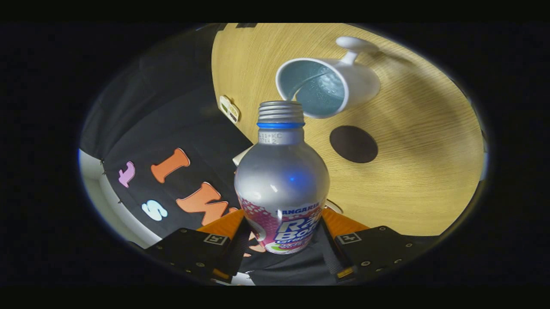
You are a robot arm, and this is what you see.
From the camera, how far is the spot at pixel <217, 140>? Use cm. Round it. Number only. 61
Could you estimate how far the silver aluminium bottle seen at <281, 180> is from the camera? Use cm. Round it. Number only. 8
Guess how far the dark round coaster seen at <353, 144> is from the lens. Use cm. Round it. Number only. 20
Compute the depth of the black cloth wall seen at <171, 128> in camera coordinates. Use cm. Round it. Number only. 52
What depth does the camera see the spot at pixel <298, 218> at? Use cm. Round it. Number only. 8
